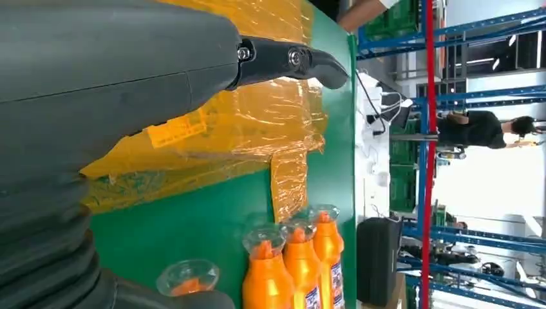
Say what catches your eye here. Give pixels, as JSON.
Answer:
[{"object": "yellow sheet", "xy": [257, 123]}]

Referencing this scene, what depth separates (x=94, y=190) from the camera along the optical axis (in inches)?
9.11

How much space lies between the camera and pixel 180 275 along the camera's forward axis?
29.1 cm

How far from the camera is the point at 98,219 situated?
0.765 ft

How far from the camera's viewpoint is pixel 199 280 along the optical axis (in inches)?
11.30

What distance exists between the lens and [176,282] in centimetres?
28.5

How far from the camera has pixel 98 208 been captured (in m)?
0.233

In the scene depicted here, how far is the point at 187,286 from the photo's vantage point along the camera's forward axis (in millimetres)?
284
